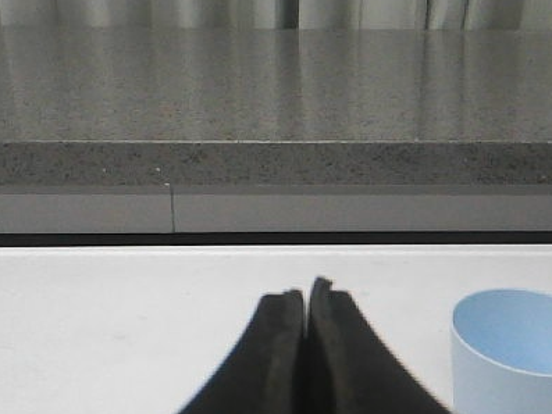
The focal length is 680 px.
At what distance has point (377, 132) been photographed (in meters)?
0.58

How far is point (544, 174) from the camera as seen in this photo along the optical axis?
569 millimetres

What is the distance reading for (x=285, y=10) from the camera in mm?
1152

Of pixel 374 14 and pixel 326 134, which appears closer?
pixel 326 134

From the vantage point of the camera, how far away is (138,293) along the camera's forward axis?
1.749 feet

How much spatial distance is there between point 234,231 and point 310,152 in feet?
0.34

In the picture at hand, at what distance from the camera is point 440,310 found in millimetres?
502

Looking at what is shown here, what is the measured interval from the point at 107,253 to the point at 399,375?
53.1cm

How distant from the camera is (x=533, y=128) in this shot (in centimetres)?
59.0

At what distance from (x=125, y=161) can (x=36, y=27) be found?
27.74 inches

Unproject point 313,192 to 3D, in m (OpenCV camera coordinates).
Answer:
(0.032, -0.013, 0.587)

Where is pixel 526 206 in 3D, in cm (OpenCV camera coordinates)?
(22.0, -0.1, 59.3)

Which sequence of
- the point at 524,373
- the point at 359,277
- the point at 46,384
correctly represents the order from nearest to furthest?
the point at 524,373, the point at 46,384, the point at 359,277

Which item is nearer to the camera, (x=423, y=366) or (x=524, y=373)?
(x=524, y=373)

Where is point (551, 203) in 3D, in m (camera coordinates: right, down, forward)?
(0.241, -0.003, 0.591)

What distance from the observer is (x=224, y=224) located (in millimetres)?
604

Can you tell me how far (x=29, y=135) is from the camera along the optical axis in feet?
1.91

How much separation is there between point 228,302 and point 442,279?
0.560 feet

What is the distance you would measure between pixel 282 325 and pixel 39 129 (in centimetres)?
53.5

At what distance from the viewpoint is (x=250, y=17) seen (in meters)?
1.17

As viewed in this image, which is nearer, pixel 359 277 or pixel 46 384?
pixel 46 384

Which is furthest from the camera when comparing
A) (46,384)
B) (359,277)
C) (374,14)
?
(374,14)
